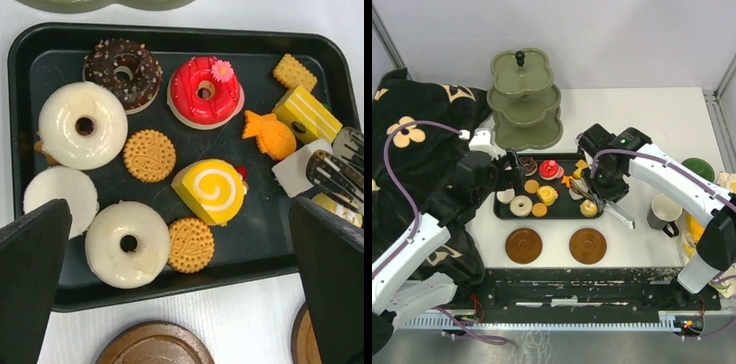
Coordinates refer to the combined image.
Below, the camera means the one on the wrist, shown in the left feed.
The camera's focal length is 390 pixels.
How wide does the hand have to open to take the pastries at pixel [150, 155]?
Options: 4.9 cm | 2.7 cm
4.9 cm
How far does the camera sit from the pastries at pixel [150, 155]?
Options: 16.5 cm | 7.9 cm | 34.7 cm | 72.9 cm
34.7 cm
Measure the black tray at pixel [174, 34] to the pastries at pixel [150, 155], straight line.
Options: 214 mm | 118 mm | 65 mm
118 mm
